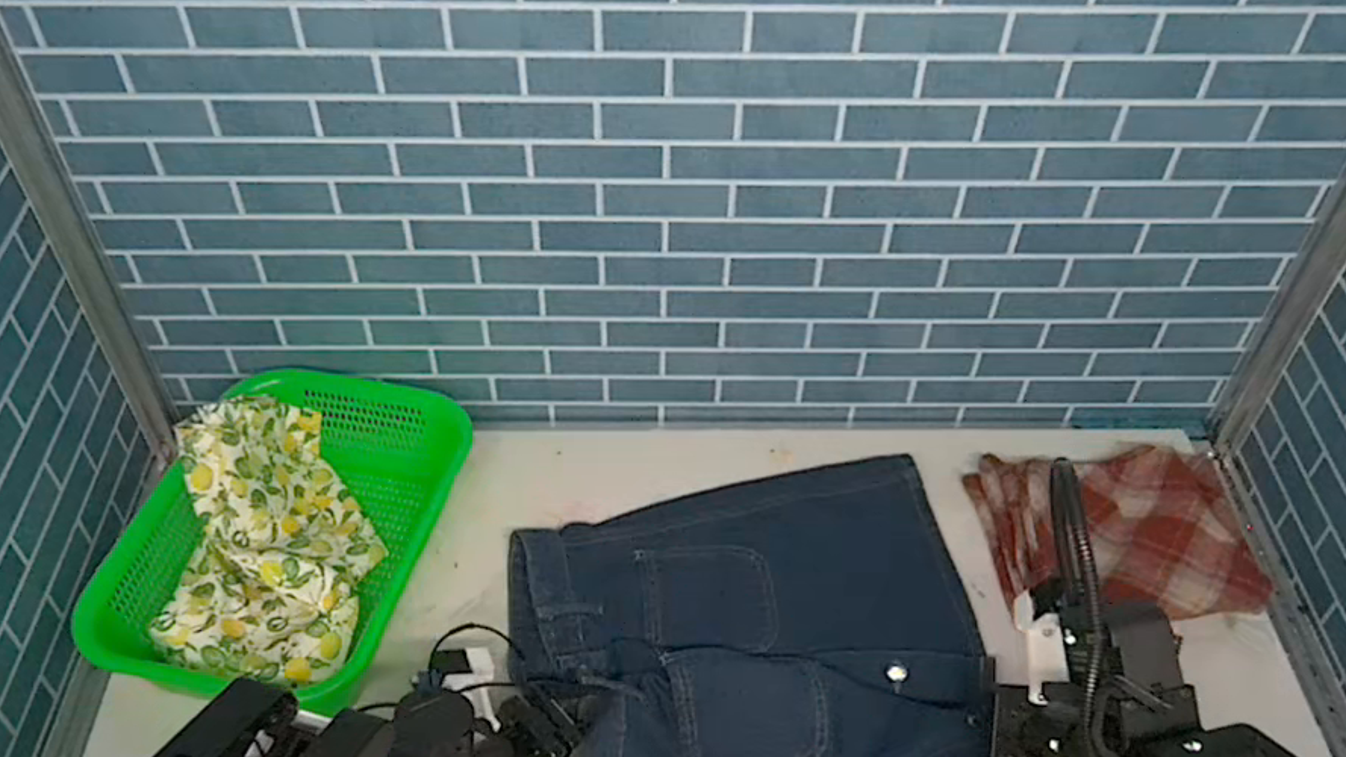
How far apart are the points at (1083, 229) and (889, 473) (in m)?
0.305
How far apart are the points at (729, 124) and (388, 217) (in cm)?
33.7
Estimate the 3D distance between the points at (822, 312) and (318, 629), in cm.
59.0
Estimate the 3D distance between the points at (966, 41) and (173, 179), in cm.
72.6
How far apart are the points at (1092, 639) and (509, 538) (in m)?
0.607
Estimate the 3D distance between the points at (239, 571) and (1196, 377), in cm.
101.8
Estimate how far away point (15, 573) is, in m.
0.997
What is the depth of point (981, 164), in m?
1.027
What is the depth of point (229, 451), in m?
1.064
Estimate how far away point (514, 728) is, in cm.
88.4
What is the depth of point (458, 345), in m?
1.191
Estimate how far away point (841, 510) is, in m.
1.167
